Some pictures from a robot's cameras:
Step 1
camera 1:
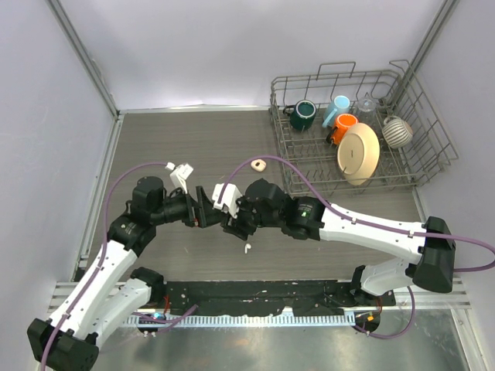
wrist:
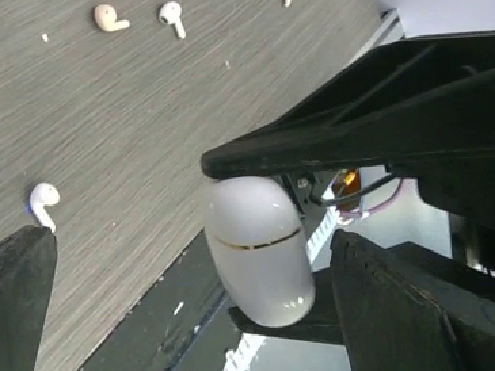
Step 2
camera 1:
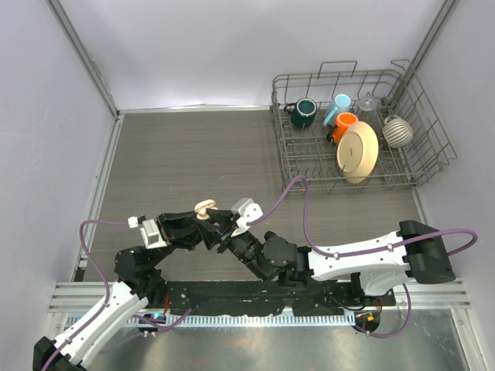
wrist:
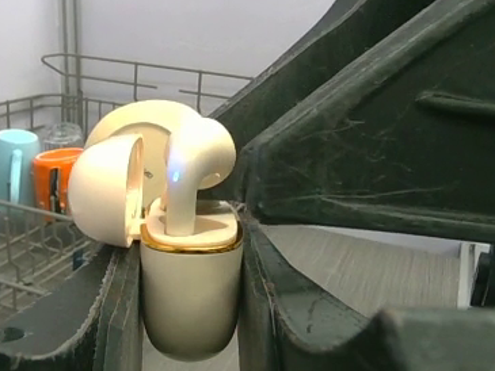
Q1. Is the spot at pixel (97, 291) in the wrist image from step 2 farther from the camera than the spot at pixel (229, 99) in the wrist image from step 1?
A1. No

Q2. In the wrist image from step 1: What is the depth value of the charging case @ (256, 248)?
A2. About 142 millimeters

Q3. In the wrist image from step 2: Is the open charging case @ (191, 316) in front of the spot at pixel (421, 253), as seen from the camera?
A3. Yes

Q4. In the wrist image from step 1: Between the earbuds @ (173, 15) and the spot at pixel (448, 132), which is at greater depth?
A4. The earbuds @ (173, 15)

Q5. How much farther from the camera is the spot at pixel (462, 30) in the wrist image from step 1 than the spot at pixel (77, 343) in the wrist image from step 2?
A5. 715 millimeters

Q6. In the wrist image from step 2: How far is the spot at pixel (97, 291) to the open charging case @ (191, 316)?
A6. About 26 millimeters

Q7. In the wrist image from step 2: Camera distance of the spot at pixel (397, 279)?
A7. About 709 millimeters

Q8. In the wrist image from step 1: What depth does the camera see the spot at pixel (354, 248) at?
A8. About 126 millimeters

